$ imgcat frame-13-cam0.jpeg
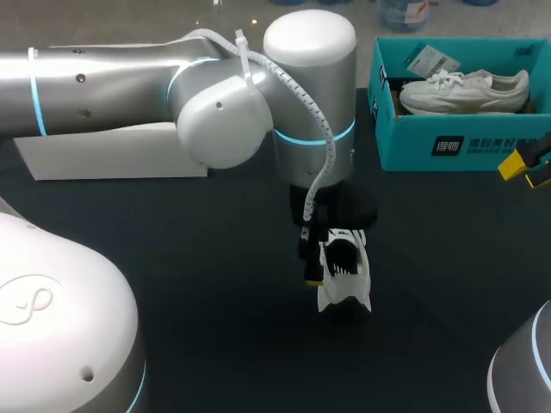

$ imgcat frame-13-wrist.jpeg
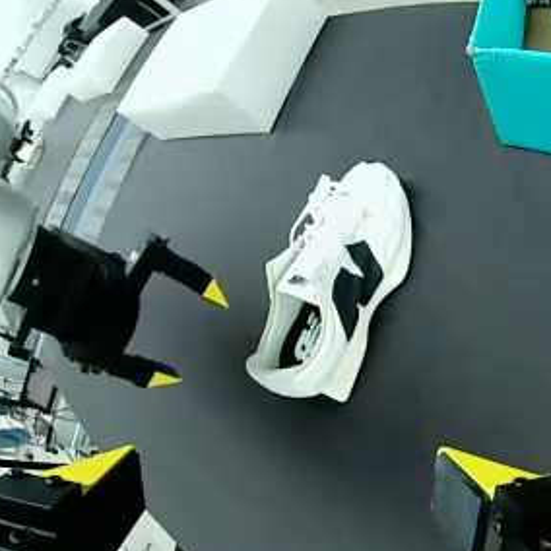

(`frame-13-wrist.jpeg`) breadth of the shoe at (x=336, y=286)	12.7 cm
